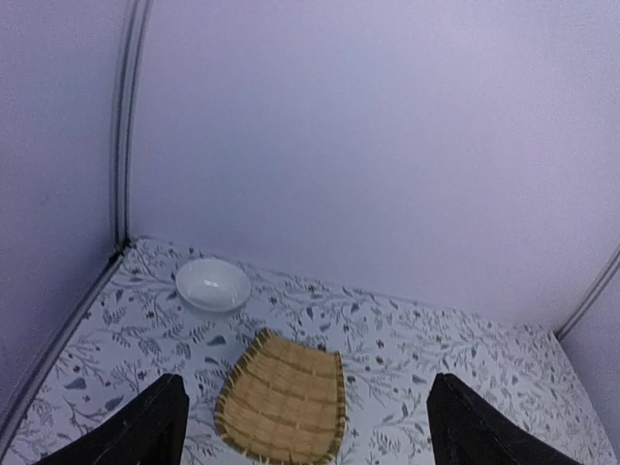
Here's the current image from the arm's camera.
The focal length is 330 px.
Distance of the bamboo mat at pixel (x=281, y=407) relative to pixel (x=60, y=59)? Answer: 54.2 cm
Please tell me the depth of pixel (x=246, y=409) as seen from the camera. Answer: 37.1 cm
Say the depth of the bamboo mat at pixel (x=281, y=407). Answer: 39.3 cm
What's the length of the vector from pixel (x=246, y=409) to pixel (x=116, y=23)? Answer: 59.4 cm
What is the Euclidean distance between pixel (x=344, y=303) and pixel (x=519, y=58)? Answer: 54.7 cm
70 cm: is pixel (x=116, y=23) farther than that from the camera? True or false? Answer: False
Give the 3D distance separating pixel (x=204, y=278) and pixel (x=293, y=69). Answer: 36.3 cm
